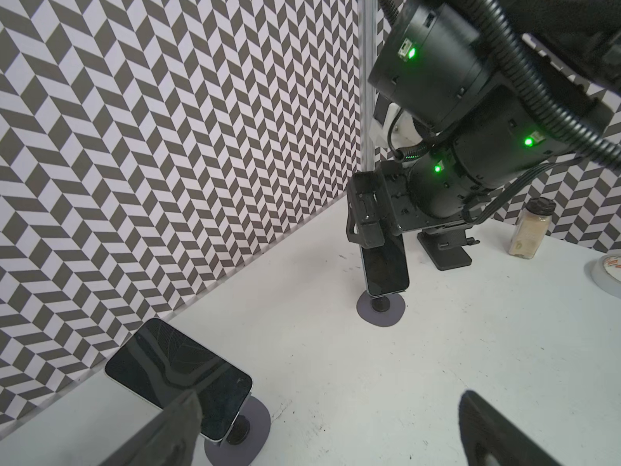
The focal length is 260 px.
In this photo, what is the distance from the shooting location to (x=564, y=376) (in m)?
0.321

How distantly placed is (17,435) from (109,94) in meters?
0.477

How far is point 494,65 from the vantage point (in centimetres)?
13.8

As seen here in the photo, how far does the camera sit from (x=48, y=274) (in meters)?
0.398

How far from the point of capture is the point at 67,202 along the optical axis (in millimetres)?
392

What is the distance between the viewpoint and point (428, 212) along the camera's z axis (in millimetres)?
231

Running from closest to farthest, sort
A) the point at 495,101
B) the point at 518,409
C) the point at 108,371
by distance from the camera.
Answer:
the point at 495,101 → the point at 108,371 → the point at 518,409

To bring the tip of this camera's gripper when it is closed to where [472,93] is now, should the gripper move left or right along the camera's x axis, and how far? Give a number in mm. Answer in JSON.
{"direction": "right", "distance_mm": 87}

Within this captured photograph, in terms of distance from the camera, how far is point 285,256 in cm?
60.4

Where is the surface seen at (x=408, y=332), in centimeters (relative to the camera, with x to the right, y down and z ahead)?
(16.0, 15.3, 40.8)

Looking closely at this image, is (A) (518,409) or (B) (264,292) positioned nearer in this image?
(A) (518,409)

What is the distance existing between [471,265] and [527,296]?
0.100 m

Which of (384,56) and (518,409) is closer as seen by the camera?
(384,56)

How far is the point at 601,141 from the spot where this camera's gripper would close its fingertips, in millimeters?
175

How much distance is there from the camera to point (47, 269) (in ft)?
1.297

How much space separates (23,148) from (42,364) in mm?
303

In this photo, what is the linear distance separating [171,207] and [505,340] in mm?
591

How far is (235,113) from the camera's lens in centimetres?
52.5

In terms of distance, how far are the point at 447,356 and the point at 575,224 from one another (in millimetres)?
461

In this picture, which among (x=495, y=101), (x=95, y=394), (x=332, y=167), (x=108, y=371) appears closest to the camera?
(x=495, y=101)

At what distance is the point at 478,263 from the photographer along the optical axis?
1.643ft

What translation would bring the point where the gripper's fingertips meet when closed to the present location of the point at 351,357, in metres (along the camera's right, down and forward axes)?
(0.061, 0.124, 0.301)

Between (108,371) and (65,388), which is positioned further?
(65,388)

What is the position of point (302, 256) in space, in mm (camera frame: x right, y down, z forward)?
(-14, 55, 595)

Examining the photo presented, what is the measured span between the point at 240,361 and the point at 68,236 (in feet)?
1.002

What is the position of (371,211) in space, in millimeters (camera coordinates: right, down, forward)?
(60, -18, 251)

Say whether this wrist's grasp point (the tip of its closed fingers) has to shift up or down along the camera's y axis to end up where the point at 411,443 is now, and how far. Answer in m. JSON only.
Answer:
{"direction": "down", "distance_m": 0.182}
